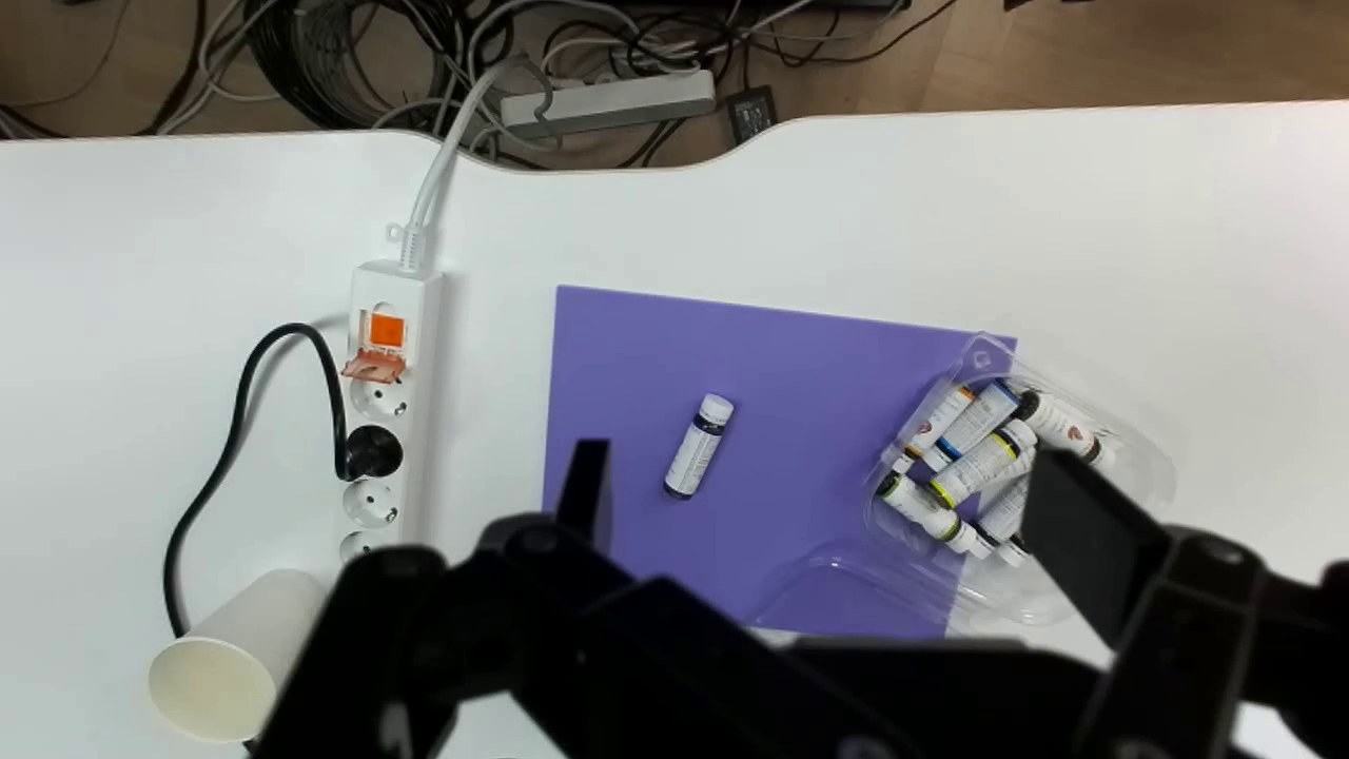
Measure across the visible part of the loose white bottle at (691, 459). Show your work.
Real size ~ 8.1 cm
Edge pixels: (674, 496), (722, 397)
Size in the image = sqrt((722 - 674)**2 + (496 - 397)**2) = 110 px
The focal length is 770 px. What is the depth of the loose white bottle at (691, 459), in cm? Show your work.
Distance from the camera = focal length * real size / size in the image = 770 * 8.1 / 110 = 56.7 cm
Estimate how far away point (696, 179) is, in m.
0.520
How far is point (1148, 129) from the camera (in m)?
0.501
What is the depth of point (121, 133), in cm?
136.6
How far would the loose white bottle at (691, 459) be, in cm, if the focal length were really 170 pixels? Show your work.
Distance from the camera = focal length * real size / size in the image = 170 * 8.1 / 110 = 12.5 cm
